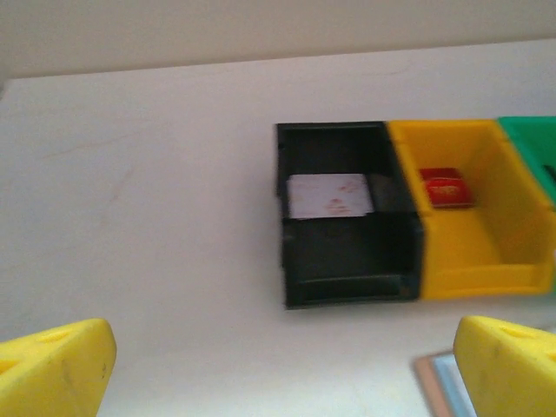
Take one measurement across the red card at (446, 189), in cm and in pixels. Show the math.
Actual size ≈ 5.0 cm
Opposite edges: (444, 167), (448, 208)
Size in pixels = √((448 - 444)² + (208 - 167)²) = 41 px
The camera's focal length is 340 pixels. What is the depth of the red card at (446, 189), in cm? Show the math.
Depth = focal length · actual size / size in pixels = 340 · 5.0 / 41 = 41.5 cm
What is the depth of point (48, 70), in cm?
53.7
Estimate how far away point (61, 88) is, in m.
0.52
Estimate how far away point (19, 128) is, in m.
0.47
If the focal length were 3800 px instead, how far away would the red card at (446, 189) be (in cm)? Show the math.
Depth = focal length · actual size / size in pixels = 3800 · 5.0 / 41 = 463.4 cm
